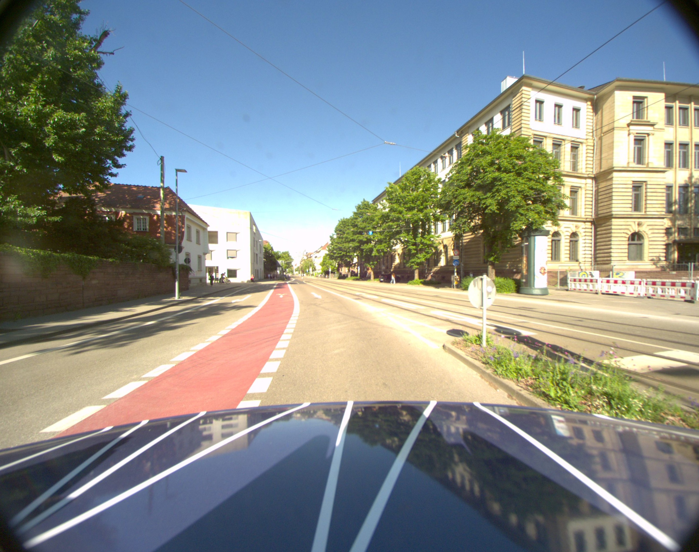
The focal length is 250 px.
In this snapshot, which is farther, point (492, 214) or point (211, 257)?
point (211, 257)

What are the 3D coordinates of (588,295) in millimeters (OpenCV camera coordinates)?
(16124, 1147, 16653)

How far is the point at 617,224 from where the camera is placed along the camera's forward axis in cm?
2355

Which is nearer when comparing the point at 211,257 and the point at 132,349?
the point at 132,349

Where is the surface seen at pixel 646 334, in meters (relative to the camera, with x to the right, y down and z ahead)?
(7.75, 1.45, 6.43)

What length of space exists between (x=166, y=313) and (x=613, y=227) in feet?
121

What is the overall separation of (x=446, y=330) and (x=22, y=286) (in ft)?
48.8

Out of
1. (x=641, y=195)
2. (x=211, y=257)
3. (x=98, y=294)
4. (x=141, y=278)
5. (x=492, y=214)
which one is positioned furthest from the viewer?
(x=211, y=257)

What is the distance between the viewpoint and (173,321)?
9.70 m

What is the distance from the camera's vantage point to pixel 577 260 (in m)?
25.6

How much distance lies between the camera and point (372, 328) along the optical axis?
754 centimetres

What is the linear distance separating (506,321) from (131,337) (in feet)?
38.7

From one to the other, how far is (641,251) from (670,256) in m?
3.72

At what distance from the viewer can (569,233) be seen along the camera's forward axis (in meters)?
24.6

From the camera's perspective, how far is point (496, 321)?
8.19 m

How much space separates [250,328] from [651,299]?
22741 mm

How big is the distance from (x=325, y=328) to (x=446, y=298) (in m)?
10.6

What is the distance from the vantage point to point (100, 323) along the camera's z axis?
928 centimetres

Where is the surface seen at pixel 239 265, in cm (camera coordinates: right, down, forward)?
(-2127, -251, 4673)

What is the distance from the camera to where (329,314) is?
10.4 metres

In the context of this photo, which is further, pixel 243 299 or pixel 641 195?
pixel 641 195

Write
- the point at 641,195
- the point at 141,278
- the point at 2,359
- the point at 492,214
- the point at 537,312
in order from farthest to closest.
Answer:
the point at 641,195 → the point at 492,214 → the point at 141,278 → the point at 537,312 → the point at 2,359

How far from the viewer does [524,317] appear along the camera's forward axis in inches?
353
